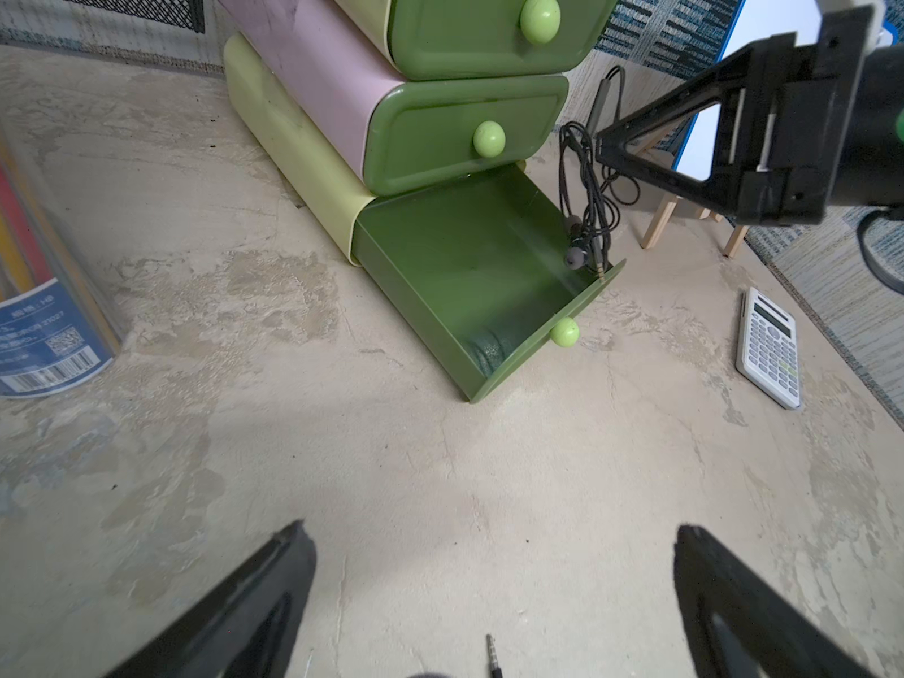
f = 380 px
end effector centering move for the jack plug at (491, 653):
left by 3 mm, down by 156 mm
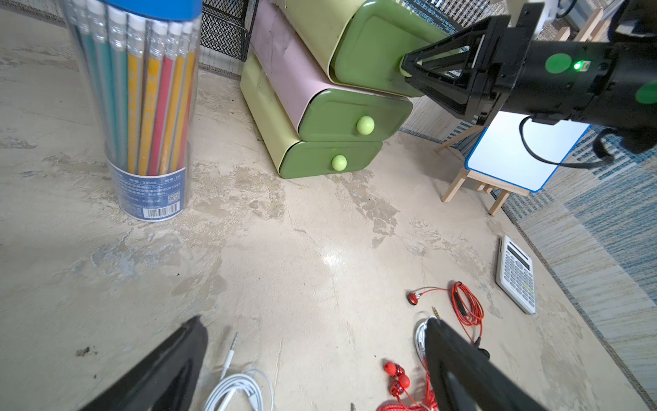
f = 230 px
end effector centering move for the top drawer at (368, 53):
right by 53 mm, up by 108 mm
